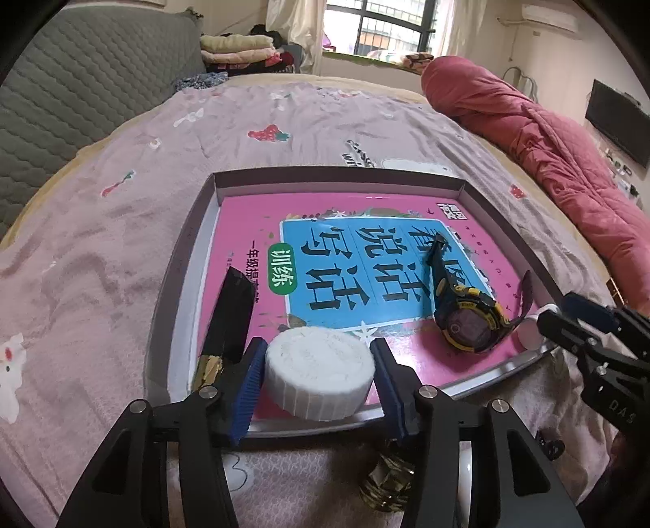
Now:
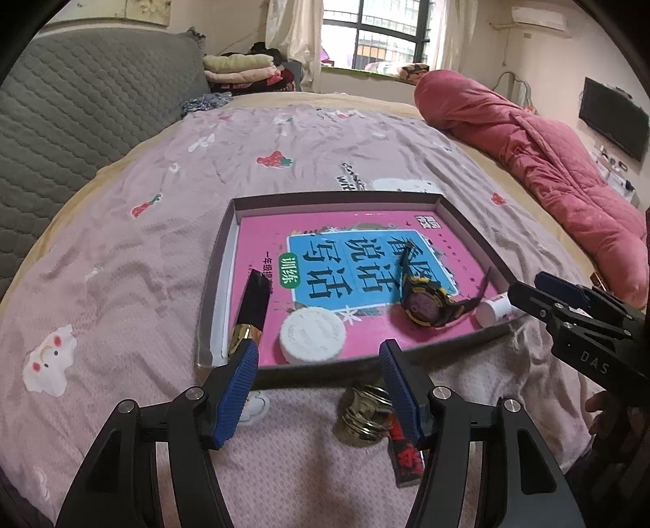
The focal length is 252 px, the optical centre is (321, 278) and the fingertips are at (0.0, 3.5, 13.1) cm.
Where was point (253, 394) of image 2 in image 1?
[231, 461]
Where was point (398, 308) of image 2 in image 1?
[431, 325]
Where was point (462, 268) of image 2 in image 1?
[496, 270]
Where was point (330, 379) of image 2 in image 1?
[341, 437]
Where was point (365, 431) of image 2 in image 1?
[385, 503]
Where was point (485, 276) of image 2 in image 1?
[521, 281]
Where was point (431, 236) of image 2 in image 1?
[458, 229]
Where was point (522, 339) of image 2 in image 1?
[561, 358]
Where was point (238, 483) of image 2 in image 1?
out of view
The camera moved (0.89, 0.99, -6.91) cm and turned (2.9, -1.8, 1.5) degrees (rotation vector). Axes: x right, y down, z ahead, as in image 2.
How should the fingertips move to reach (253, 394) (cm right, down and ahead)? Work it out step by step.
Same point in image 1: (231, 461)
Lens distortion: too large to triangulate
Depth by eye: about 15.3 cm
Right of the camera: about -4.6 cm
Down from the camera: about 7.9 cm
From the fingertips = (right, down, depth) - fingertips = (-4.6, 7.9, 15.3) - (0.0, 3.5, 13.1) = (-4.6, 4.4, 2.2) cm
Would the fingertips close on that exact spot? no
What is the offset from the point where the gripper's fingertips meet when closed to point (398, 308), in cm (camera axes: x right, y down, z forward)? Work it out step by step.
Same point in image 1: (431, 325)
Lens distortion: too large to triangulate
Depth by eye: about 22.2 cm
Right of the camera: about 7.1 cm
Down from the camera: about 2.7 cm
From the fingertips = (right, down, depth) - fingertips = (7.1, 2.7, 22.2) - (0.0, 3.5, 13.1) = (7.1, -0.8, 9.1) cm
Would the fingertips close on that exact spot? no
